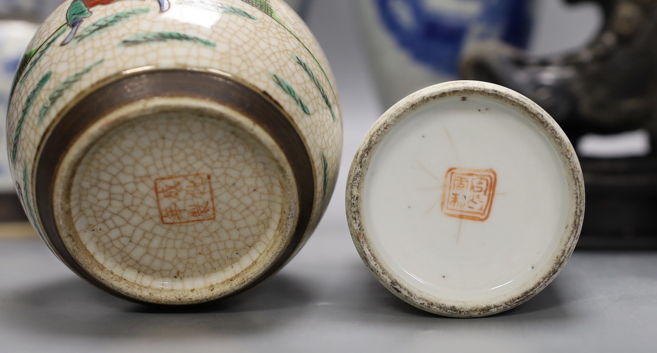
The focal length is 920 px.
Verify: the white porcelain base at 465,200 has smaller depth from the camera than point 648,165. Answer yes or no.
Yes.
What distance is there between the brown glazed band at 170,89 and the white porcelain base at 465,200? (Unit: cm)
Approx. 9.5 centimeters.
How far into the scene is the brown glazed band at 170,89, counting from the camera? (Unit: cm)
Approx. 26.2 centimeters.
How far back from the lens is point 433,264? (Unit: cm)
Approx. 28.3 centimeters.
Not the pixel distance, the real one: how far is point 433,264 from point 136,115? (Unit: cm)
Approx. 10.0 centimeters.
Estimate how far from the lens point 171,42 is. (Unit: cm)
Approx. 26.6 centimeters.
